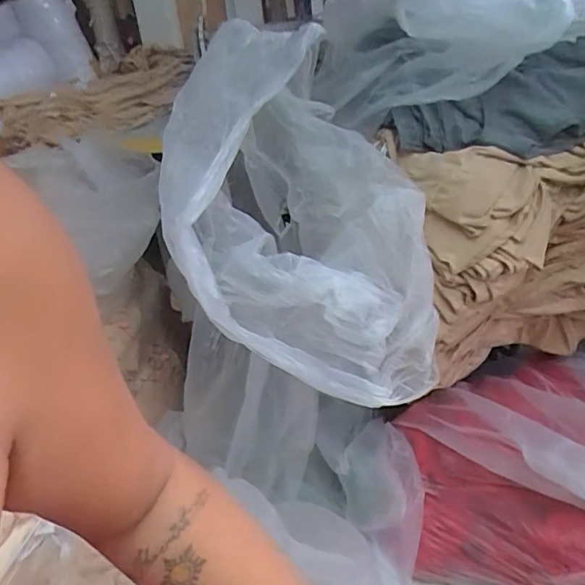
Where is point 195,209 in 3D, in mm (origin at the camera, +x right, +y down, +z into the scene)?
(-115, -98, 636)

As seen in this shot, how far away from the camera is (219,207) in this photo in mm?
808

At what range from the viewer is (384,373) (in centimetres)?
69.2

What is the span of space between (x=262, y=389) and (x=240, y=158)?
37.8 centimetres

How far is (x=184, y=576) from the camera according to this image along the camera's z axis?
357mm

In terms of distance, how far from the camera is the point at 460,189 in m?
0.839

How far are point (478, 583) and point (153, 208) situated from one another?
96.1cm

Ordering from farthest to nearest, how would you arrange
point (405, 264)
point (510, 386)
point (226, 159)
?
point (510, 386) > point (405, 264) > point (226, 159)

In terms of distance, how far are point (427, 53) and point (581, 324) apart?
61.2 cm

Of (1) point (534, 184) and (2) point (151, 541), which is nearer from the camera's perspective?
(2) point (151, 541)

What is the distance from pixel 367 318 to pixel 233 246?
0.755 feet

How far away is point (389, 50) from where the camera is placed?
1.003 metres

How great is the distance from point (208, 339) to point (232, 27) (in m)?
0.510

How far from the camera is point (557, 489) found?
0.897 m

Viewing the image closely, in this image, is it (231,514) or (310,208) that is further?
(310,208)

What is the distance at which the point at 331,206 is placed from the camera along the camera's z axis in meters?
0.889

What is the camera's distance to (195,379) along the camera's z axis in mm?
1034

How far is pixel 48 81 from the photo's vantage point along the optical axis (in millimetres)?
1580

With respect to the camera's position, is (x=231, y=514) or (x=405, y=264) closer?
(x=231, y=514)

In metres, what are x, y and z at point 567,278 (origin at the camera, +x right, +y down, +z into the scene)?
(0.514, -0.026, 1.011)

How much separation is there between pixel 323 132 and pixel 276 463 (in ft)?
1.870

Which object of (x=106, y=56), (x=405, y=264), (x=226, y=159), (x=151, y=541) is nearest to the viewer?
(x=151, y=541)

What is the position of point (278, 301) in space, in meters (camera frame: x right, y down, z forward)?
(-0.018, 0.012, 0.700)
